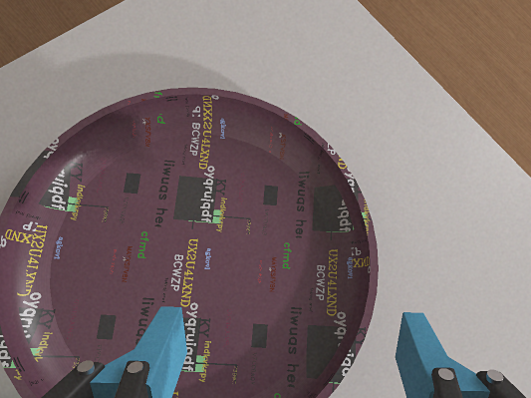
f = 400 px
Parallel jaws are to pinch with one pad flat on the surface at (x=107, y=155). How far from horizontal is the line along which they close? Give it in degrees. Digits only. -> 58
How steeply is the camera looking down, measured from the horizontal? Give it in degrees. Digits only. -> 72
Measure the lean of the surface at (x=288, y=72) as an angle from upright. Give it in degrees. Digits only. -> 90
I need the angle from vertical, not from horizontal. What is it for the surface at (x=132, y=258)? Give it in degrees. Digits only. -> 90
